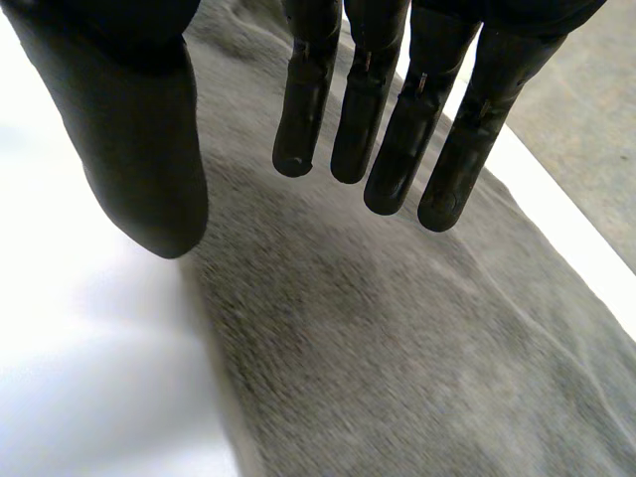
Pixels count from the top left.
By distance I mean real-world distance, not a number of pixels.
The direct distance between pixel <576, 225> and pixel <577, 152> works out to 187 millimeters.
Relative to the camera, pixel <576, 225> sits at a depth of 596 millimeters.
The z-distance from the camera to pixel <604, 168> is 663 millimeters.
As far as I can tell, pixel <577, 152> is 703 millimeters from the camera.
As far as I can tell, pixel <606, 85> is 683 millimeters from the camera.
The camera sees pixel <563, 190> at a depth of 710 millimeters.
